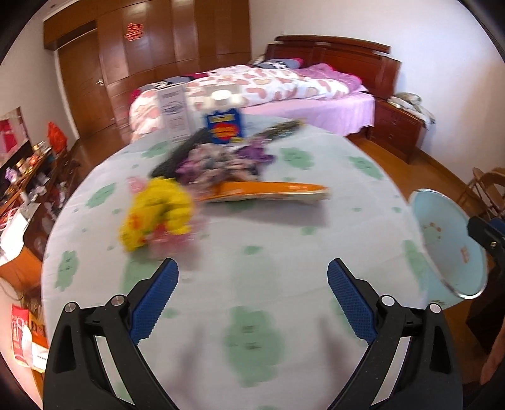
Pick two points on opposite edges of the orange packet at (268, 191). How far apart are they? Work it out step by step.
Actual size: about 13.8 cm
Opposite edges: (210, 192), (328, 191)
Apparent size = sqrt((328 - 210)^2 + (192 - 191)^2) = 118 px
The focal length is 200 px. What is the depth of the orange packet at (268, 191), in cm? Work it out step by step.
Distance = focal length * actual size / apparent size = 200 * 13.8 / 118 = 23.4 cm
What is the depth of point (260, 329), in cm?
12.9
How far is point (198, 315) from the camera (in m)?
0.140
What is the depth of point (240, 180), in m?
0.248
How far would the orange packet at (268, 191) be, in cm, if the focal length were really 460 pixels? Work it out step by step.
Distance = focal length * actual size / apparent size = 460 * 13.8 / 118 = 53.8 cm
